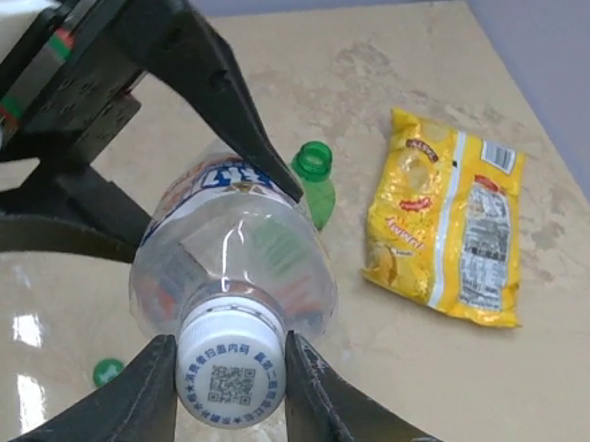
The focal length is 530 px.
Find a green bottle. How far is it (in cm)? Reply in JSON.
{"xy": [313, 160], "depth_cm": 42.2}
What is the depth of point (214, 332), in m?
0.131
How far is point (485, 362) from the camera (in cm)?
52.1
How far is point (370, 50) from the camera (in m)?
0.704
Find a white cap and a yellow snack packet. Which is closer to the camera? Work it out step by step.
White cap: pixel (230, 374), depth: about 13.2 cm
Yellow snack packet: pixel (442, 221), depth: about 56.8 cm
Depths: 13.2 < 56.8
Closer: white cap
